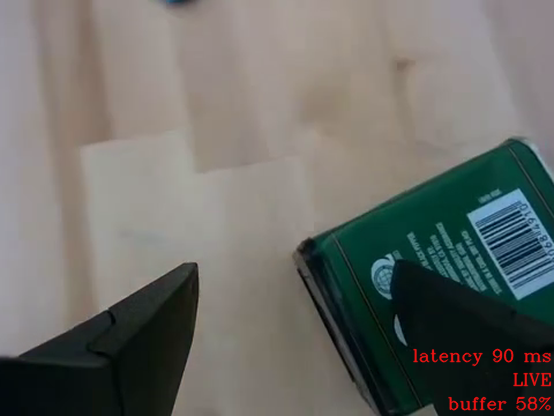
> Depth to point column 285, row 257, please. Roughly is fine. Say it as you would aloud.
Five inches
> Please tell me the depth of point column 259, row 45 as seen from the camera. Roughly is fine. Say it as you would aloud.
Six inches
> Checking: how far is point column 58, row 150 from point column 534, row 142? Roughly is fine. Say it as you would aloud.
Seven inches
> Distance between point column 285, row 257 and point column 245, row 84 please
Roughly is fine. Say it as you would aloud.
Three inches
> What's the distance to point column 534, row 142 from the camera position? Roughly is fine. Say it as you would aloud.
Six inches
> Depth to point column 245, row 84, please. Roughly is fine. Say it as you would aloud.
Six inches
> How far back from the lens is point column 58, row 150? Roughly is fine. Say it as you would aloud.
Six inches
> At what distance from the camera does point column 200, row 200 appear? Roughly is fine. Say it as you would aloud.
Six inches
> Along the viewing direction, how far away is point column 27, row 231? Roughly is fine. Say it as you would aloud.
Five inches
